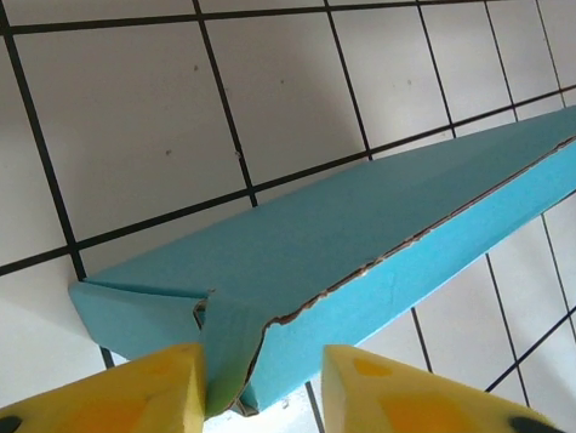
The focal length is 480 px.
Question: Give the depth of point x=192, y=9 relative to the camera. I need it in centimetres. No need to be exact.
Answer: 25 centimetres

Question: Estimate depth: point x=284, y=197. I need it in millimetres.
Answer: 277 millimetres

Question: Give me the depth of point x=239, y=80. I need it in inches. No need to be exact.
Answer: 11 inches

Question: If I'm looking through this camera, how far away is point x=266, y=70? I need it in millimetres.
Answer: 281 millimetres

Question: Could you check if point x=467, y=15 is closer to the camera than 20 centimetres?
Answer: No

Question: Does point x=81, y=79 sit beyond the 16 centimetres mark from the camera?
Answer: Yes

